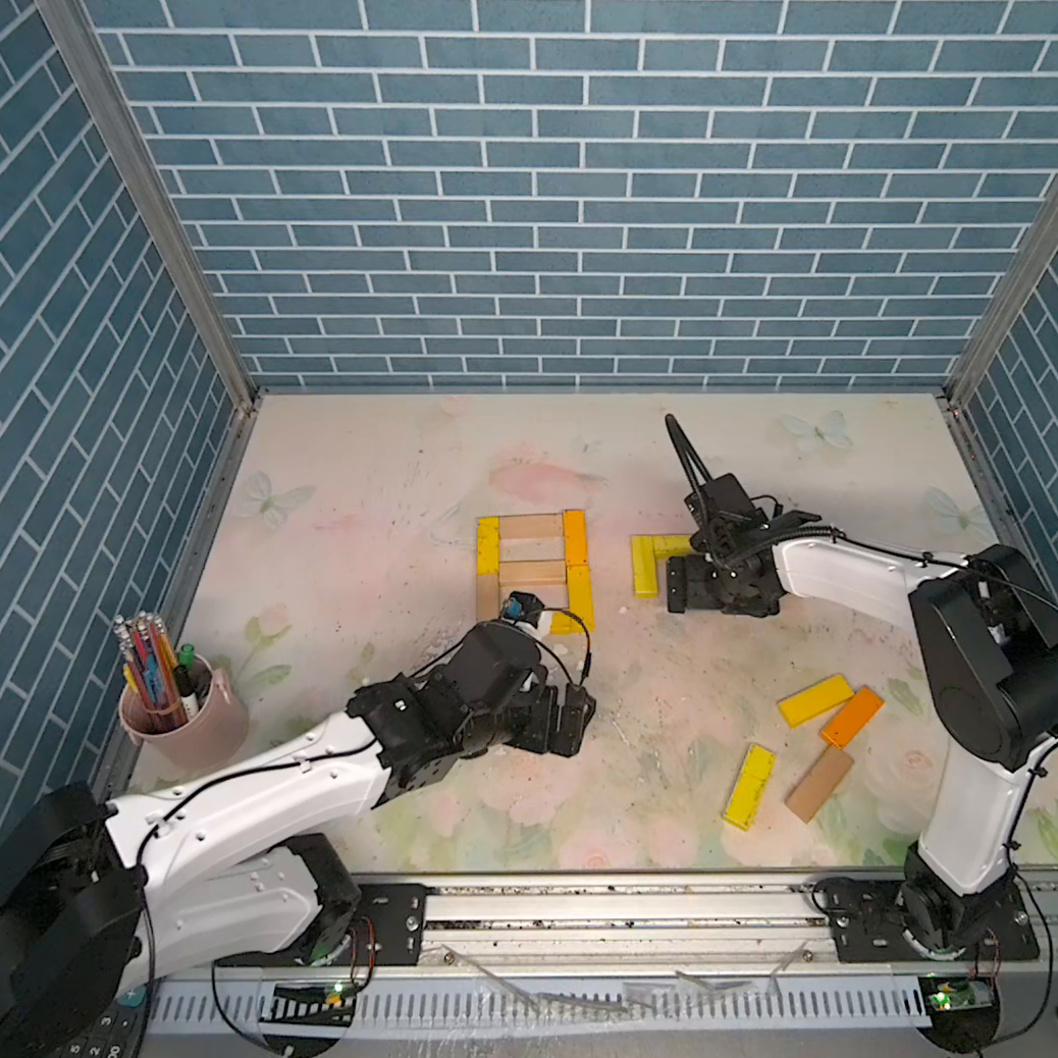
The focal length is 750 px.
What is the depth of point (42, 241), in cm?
80.2
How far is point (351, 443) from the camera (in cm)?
116.9
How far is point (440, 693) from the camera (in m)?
0.634
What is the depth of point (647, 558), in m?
1.021
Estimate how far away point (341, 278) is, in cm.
109.8
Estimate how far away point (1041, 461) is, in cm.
106.6
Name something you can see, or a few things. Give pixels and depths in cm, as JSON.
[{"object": "yellow block", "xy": [743, 797], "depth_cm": 82.9}, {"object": "tan wooden block", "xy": [513, 527], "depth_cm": 105.6}, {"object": "yellow block", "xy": [488, 530], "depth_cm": 104.7}, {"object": "tan wooden block diagonal", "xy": [510, 570], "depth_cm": 101.2}, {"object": "yellow block", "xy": [580, 586], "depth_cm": 99.4}, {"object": "tan wooden block", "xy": [486, 586], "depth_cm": 99.6}]
